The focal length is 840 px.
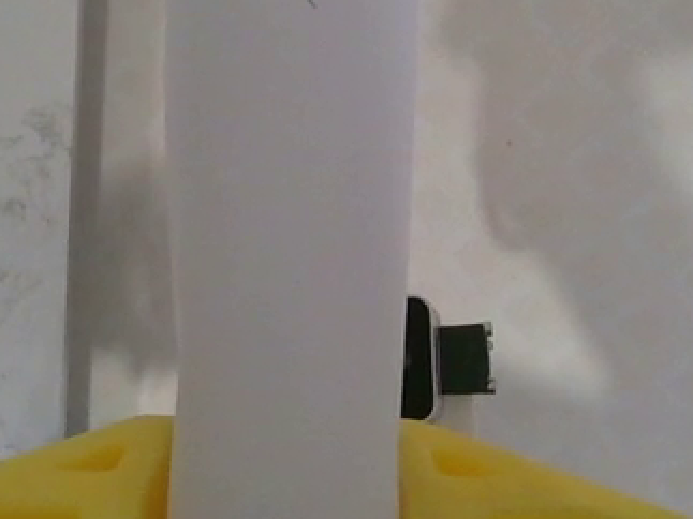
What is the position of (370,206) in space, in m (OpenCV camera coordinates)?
(0.002, -0.005, 0.079)

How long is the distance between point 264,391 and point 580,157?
1.631ft

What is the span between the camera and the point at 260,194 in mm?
77

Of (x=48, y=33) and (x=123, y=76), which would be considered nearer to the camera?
(x=48, y=33)

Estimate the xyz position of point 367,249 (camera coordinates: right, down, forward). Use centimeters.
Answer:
(0.2, -0.1, 7.9)

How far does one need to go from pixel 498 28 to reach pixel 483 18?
12mm

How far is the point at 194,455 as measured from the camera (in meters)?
0.08

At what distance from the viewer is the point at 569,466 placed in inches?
22.93

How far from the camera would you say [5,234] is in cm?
46.9

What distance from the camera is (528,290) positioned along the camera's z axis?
1.852ft

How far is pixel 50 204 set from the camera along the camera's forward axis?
20.36 inches

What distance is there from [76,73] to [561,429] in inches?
15.62

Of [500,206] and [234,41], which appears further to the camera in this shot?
[500,206]

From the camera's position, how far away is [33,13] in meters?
0.47

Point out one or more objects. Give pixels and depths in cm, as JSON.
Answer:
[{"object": "sheet", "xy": [295, 119], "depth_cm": 7.7}]

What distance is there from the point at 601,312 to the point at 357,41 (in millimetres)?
510

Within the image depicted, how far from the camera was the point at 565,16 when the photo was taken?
52.8cm

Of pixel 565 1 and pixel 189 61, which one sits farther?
pixel 565 1
